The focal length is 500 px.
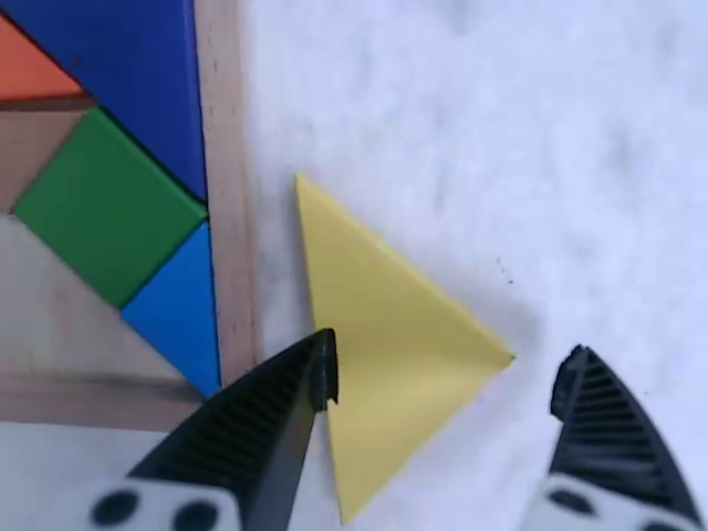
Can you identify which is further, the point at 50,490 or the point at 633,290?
the point at 50,490

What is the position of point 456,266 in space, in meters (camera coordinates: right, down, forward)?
(0.023, 0.000, 0.124)

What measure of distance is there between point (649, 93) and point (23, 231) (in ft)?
0.513

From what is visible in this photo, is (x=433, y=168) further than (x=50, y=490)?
No

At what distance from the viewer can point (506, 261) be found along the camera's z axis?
122mm

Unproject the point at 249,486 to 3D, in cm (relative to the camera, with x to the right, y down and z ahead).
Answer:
(-1.8, 3.5, 7.9)

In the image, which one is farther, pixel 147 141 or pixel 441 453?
pixel 441 453

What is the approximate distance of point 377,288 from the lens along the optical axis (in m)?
0.121

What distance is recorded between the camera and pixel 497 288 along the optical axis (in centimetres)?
12.4

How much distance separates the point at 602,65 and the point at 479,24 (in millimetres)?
28

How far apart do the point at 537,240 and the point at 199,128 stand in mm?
83

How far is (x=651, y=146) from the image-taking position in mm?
112

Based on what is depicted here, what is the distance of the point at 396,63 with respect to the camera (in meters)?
0.112

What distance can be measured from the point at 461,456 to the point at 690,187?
8.8 cm

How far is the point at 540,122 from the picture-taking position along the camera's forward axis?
0.113 metres

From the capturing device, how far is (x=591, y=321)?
0.124m

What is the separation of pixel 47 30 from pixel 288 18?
0.053m

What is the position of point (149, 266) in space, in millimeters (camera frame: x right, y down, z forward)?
(-52, 0, 121)

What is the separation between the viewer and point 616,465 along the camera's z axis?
8.1 centimetres

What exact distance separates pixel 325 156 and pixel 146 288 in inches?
2.15

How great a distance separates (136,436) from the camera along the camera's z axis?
148mm
